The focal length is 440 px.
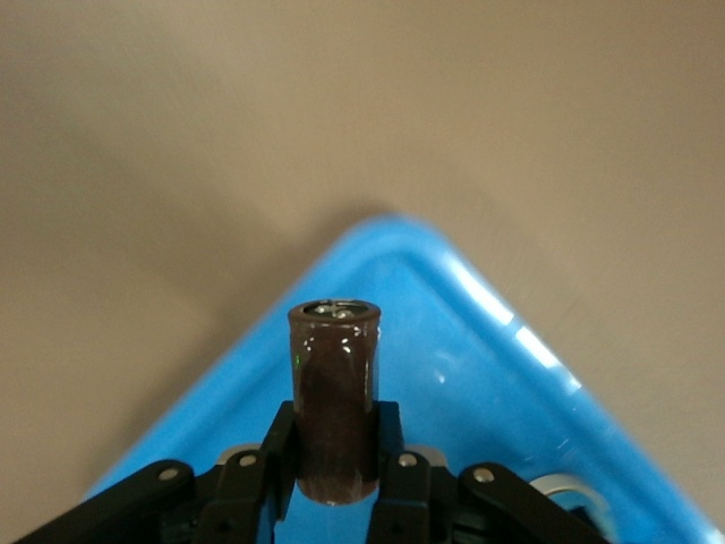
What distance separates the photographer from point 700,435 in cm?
29.9

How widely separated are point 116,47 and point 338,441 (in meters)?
0.230

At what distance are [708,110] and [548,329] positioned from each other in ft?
0.523

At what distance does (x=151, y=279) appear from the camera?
0.819ft

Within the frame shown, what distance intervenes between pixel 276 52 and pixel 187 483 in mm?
212

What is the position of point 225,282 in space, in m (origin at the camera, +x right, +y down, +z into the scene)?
(-0.081, 0.003, 0.254)

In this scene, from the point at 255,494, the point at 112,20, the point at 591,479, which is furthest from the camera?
the point at 591,479

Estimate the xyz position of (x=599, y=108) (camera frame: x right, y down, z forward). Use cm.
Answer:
(13.6, -9.8, 25.3)

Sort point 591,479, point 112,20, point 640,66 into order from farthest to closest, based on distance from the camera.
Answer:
point 591,479 → point 640,66 → point 112,20

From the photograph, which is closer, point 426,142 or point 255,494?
point 255,494

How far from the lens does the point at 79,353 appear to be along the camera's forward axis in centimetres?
25.4

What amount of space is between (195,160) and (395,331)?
150 millimetres

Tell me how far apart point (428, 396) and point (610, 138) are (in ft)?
0.618

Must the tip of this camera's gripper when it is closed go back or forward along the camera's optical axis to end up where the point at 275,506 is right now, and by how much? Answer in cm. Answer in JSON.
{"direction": "back", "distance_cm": 4.5}

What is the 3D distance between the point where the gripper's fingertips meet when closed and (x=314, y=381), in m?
0.050

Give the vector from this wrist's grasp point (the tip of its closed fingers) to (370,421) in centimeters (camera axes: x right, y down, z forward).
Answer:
(1.2, -1.8, -3.1)

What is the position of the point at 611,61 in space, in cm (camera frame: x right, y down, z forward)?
(14.0, -12.3, 24.9)

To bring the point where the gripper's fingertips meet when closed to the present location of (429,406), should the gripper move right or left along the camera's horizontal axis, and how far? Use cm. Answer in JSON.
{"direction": "right", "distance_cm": 5.0}

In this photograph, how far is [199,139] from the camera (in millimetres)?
239

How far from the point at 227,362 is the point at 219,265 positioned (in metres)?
0.057

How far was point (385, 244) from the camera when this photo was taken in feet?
0.739

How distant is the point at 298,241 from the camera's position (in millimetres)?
253

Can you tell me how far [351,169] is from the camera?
0.248 m

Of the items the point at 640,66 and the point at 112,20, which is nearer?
the point at 112,20

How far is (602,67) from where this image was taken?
0.249m

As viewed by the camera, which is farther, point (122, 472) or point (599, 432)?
point (599, 432)

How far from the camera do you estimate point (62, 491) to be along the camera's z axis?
268mm
